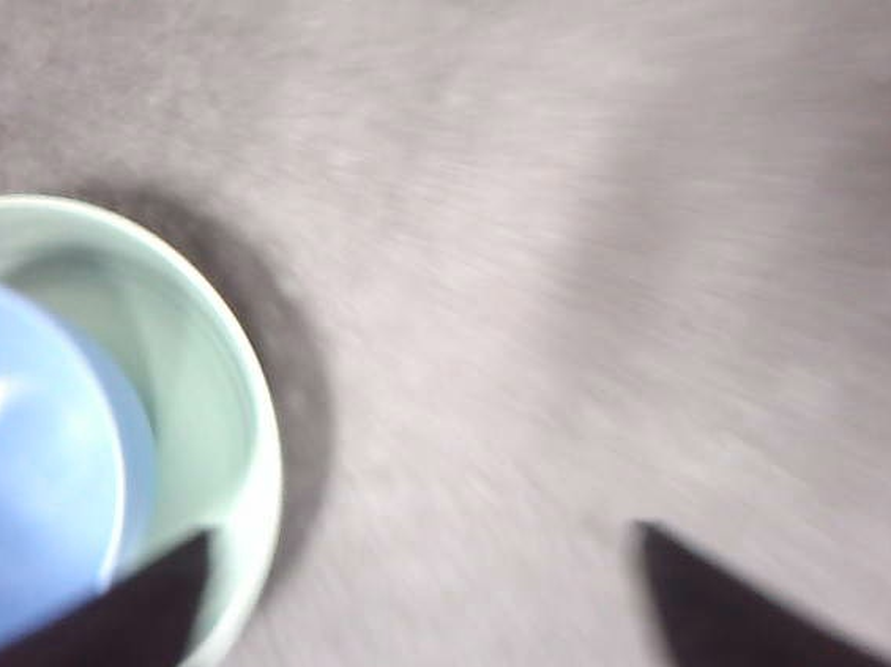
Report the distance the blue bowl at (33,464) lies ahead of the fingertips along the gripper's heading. 14.2 centimeters
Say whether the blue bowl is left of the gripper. Yes
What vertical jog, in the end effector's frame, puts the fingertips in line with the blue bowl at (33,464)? Down: 6.1 centimeters
